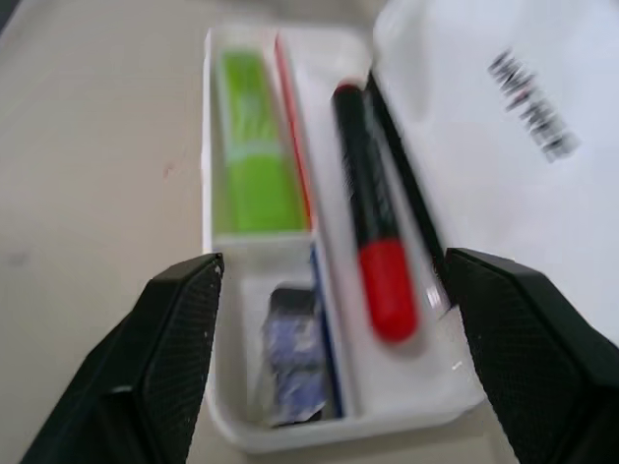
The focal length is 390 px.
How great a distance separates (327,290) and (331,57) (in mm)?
143

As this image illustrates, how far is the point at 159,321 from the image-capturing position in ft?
0.21

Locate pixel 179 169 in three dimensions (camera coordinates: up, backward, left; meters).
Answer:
(0.029, -0.177, 0.060)

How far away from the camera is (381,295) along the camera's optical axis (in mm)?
142

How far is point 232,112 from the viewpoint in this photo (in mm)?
176

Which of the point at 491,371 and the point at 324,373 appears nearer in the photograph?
the point at 491,371

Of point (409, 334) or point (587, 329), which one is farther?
point (409, 334)

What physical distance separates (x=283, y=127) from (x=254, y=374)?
0.365ft

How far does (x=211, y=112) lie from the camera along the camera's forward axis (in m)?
0.19

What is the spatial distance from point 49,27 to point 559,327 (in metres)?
0.28

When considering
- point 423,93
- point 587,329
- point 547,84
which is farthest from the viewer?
point 423,93

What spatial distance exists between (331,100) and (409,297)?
123 mm

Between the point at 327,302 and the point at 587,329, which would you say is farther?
the point at 327,302

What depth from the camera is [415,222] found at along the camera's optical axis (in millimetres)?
171

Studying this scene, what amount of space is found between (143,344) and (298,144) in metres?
0.13

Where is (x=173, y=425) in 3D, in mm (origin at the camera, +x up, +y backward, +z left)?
(-33, -65, 23)

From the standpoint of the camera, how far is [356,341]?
0.490 feet

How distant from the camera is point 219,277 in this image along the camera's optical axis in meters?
0.10

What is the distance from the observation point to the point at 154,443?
0.197ft

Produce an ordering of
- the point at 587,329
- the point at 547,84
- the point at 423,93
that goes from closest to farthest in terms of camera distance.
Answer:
the point at 587,329 < the point at 547,84 < the point at 423,93

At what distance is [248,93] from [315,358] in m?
0.12

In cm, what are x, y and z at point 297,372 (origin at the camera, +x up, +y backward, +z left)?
(-4.5, -12.3, 0.4)

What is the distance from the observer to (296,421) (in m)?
0.12
